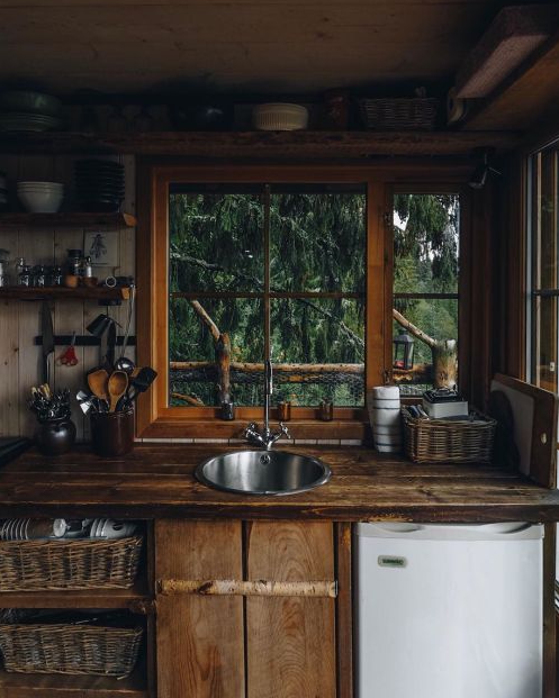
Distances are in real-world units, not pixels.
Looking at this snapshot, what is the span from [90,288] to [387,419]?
1.35 meters

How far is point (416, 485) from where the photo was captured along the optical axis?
1969 millimetres

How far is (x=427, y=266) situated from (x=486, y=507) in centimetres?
118

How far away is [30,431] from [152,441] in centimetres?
56

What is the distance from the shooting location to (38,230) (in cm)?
253

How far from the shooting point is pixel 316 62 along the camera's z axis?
2.18 m

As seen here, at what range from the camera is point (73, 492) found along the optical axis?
1.92 meters

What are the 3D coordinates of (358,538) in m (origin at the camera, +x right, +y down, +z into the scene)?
(0.25, 0.61, 1.82)

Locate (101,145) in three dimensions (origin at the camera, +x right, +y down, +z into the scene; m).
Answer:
(-0.72, -0.82, 2.29)

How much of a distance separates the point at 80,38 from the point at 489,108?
1478 millimetres

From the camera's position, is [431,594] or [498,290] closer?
[431,594]

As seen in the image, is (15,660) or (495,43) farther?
(15,660)

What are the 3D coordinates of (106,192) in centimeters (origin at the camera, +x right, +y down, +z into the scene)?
(-72, -65, 235)

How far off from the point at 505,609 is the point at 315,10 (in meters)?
2.01

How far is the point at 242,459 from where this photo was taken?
2382mm

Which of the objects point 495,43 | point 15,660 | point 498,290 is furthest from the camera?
point 498,290

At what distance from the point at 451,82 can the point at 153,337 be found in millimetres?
1690

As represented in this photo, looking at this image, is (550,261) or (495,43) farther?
(550,261)

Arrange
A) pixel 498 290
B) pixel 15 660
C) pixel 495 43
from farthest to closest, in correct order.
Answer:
pixel 498 290 → pixel 15 660 → pixel 495 43

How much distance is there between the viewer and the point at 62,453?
2383mm

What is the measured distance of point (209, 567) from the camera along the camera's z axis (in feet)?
6.09

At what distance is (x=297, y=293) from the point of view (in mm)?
2583

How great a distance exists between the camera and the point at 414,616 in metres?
1.80
